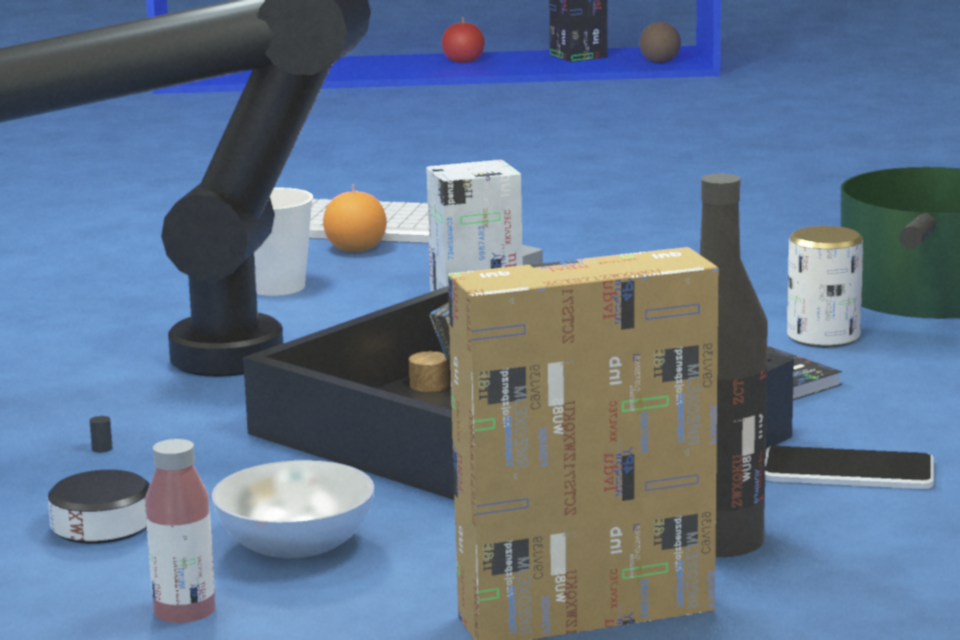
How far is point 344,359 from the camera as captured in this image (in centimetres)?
211.7

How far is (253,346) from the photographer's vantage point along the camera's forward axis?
2.208 meters

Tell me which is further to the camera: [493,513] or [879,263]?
[879,263]

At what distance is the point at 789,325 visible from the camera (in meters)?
2.272

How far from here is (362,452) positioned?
6.420 feet

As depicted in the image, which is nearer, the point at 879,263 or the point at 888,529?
the point at 888,529

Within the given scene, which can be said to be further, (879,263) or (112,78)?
(879,263)

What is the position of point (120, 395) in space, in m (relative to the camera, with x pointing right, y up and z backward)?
(-0.350, -0.074, -2.166)

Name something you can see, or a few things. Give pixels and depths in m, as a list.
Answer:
- box (473, 218): 2.313 m

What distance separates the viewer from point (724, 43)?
3.792 metres

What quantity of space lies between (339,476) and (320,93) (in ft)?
5.603

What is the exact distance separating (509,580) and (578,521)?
0.066 metres

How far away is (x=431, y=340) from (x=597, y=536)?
612 millimetres

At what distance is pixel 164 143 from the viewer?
318.1 centimetres

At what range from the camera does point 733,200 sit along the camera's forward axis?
1.704m

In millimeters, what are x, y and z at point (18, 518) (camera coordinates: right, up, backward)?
(-390, -168, -1878)

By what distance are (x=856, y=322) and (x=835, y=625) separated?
0.659 metres

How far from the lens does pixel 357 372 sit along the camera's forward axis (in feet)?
7.002
